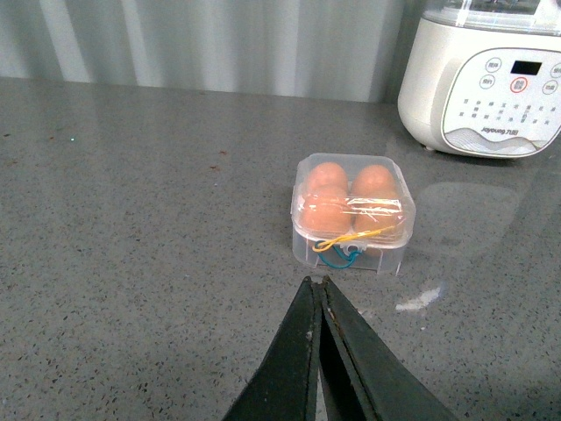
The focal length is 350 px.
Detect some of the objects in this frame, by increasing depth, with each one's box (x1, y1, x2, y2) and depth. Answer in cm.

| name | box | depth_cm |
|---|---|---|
| brown egg | [351, 190, 403, 236] | 27.4 |
| brown egg | [299, 186, 352, 237] | 27.8 |
| blue rubber band | [315, 240, 362, 269] | 28.0 |
| clear plastic egg container | [291, 153, 415, 274] | 28.0 |
| yellow rubber band | [312, 225, 396, 253] | 28.2 |
| brown egg | [351, 165, 395, 197] | 31.2 |
| brown egg | [306, 162, 348, 196] | 31.6 |
| white kitchen appliance | [398, 0, 561, 158] | 42.0 |

